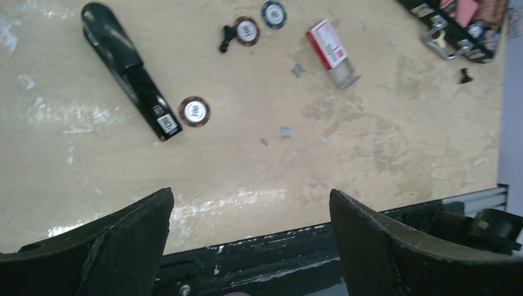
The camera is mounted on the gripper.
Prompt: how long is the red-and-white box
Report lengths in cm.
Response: Roughly 10.8 centimetres.

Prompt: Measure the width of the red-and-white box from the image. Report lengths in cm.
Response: 4.4 centimetres

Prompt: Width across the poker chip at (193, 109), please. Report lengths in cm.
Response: Looks like 4.0 centimetres.

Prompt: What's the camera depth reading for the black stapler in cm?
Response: The depth is 24.0 centimetres.

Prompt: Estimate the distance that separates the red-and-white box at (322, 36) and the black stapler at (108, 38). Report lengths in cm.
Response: It's about 28.9 centimetres.

